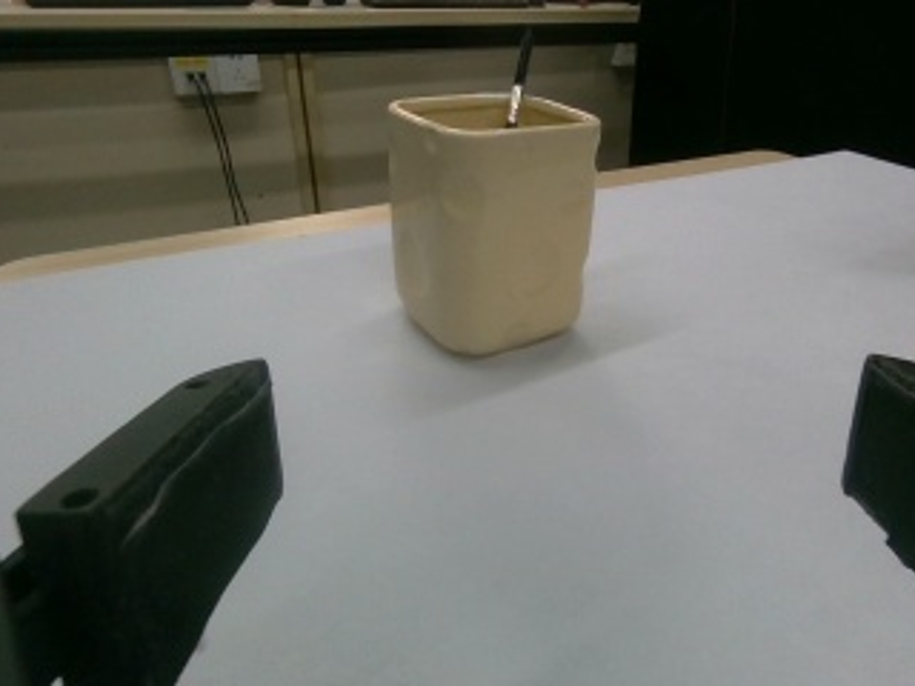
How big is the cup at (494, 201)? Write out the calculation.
Physical span: about 13.5 cm
Edge pixels: (494, 95), (494, 353)
Apparent span = 353 - 95 = 258 px
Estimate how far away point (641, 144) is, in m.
1.50
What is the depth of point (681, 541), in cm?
21.3
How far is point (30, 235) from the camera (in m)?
1.22
